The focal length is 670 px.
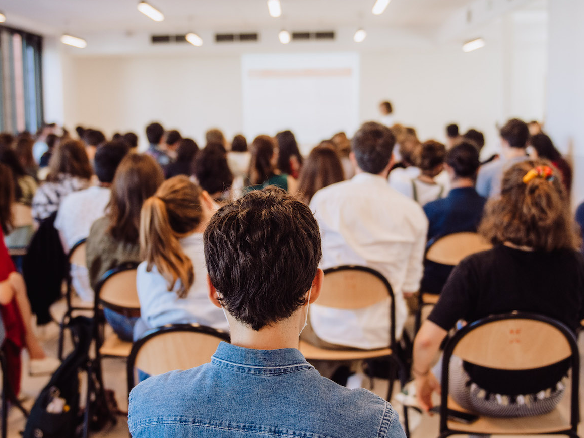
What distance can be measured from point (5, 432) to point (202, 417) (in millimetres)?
2335

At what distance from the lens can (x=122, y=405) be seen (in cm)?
333

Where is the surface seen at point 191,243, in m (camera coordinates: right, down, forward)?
(-0.36, 0.09, 2.38)

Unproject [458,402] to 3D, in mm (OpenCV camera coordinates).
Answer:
(545, 602, 2216)

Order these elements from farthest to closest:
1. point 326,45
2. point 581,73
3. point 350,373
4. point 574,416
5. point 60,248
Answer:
point 326,45 > point 581,73 > point 60,248 > point 350,373 > point 574,416

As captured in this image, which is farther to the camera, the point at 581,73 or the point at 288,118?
the point at 288,118

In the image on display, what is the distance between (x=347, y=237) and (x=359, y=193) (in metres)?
0.19

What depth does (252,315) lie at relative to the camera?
101 centimetres

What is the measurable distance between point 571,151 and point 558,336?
518cm

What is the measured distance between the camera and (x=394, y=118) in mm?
14968

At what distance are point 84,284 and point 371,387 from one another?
1.55 m

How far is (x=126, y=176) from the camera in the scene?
2939mm

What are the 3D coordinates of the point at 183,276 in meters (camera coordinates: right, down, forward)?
(-0.37, 0.20, 2.28)

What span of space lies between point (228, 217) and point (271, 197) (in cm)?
8

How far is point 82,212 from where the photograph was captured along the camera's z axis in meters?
3.57

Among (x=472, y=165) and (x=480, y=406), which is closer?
(x=480, y=406)

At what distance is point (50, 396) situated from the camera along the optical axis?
283 centimetres

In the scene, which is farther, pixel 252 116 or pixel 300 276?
pixel 252 116

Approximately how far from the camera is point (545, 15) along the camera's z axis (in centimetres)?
1201

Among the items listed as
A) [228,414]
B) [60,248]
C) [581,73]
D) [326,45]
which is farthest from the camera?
[326,45]

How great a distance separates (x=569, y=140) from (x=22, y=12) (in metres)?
8.84

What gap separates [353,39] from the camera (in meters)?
13.8

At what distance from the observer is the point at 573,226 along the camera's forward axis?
2.20m
